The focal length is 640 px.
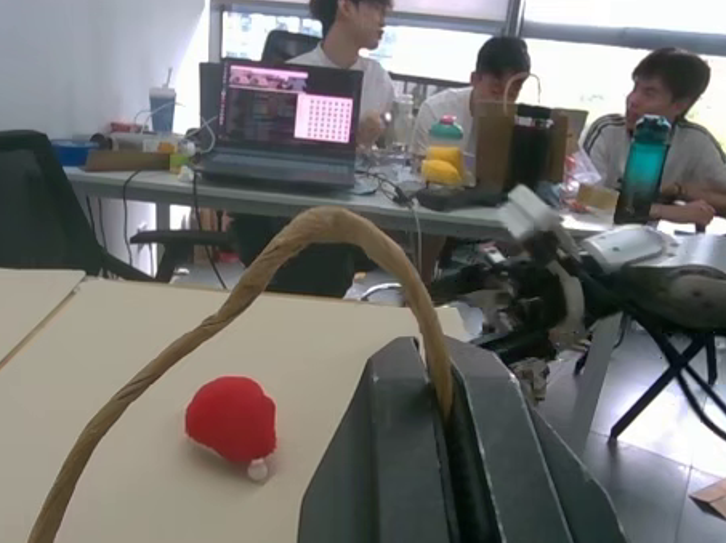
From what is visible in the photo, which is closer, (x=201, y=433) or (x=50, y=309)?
(x=201, y=433)

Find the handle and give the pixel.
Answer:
[183, 346]

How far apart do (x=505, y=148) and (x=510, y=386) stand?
4.269 ft

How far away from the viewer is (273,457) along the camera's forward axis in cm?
43.3

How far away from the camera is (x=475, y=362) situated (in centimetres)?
8.1

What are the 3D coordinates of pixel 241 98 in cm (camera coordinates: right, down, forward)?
(-27.6, -38.9, 144.9)

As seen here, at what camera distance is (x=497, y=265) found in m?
0.444

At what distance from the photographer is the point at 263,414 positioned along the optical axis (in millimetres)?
431

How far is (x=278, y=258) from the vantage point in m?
0.087

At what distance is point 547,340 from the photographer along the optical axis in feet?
1.417

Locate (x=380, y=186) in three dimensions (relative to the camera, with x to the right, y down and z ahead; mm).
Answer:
(36, -181, 1378)

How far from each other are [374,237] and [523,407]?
0.087ft

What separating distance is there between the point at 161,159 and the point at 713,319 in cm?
123.7

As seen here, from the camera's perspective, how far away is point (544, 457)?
64 millimetres

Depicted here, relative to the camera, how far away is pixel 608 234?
1.497 feet

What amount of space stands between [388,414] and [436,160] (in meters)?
1.336
